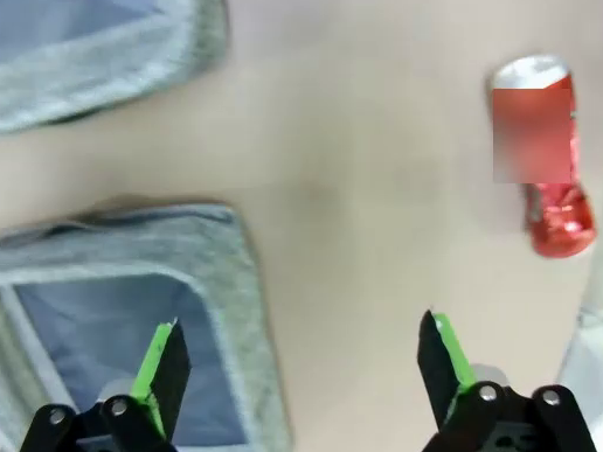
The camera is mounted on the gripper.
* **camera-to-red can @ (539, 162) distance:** 8.7 inches
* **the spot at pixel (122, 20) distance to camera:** 8.3 inches
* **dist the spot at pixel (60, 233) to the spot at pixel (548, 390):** 10.9 inches
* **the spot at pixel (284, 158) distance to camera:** 10.2 inches
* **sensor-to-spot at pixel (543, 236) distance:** 9.6 inches
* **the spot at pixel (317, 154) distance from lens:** 10.2 inches
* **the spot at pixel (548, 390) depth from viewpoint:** 3.5 inches
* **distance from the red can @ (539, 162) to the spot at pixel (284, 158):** 6.0 inches
